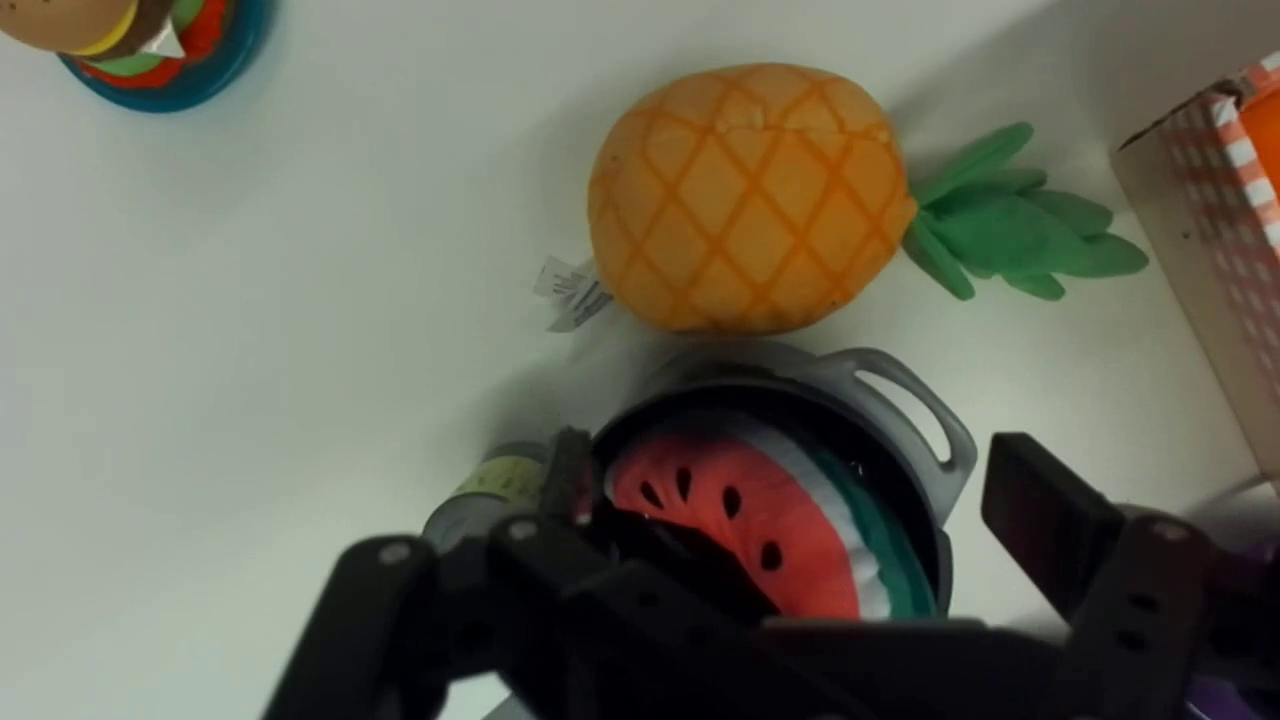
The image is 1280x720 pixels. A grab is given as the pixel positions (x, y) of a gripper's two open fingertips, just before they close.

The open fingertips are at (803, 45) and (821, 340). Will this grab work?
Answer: Yes

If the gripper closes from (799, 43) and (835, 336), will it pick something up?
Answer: Yes

